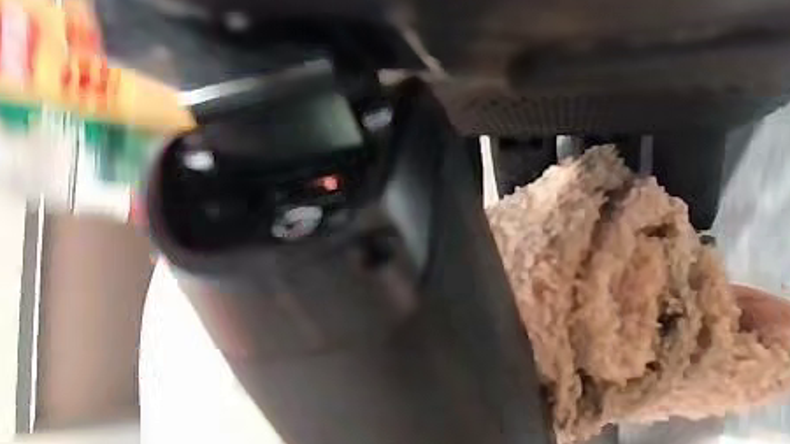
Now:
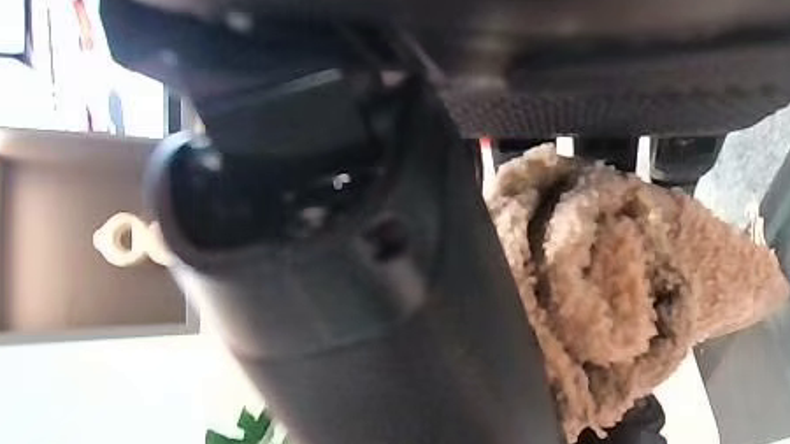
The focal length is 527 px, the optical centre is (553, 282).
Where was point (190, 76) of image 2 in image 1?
on the gripper
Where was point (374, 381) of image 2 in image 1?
on the gripper
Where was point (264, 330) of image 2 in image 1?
on the gripper
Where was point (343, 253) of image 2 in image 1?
on the gripper
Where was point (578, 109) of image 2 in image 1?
on the gripper
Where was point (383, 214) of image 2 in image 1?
on the gripper
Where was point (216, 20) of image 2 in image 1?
on the gripper
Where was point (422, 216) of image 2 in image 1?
on the gripper
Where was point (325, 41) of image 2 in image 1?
on the gripper
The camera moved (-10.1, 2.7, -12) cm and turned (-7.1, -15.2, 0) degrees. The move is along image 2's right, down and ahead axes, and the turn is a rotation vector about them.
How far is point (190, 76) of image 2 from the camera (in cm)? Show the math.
Match in image 1: it moves with the camera, so can't triangulate
Estimated depth ≈ 5.0 cm
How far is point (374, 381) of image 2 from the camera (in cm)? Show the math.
Match in image 1: it moves with the camera, so can't triangulate
Estimated depth ≈ 6.3 cm
